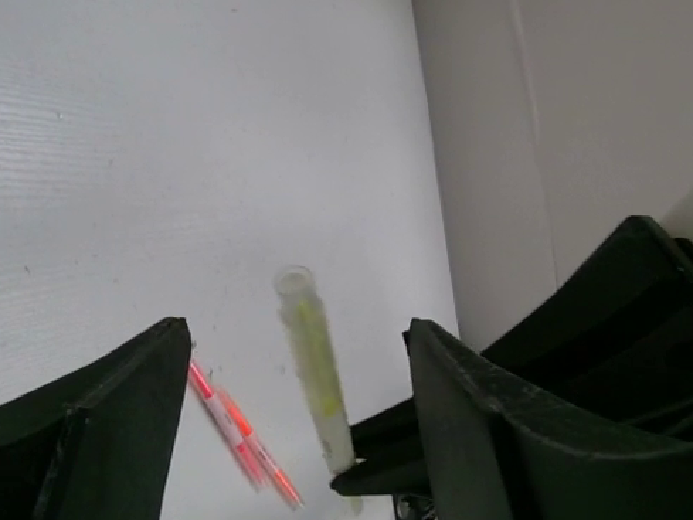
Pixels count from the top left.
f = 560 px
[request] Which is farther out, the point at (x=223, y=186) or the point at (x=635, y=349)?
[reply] point at (x=223, y=186)
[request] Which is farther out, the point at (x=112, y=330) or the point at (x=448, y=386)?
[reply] point at (x=112, y=330)
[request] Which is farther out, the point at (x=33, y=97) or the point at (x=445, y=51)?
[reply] point at (x=445, y=51)
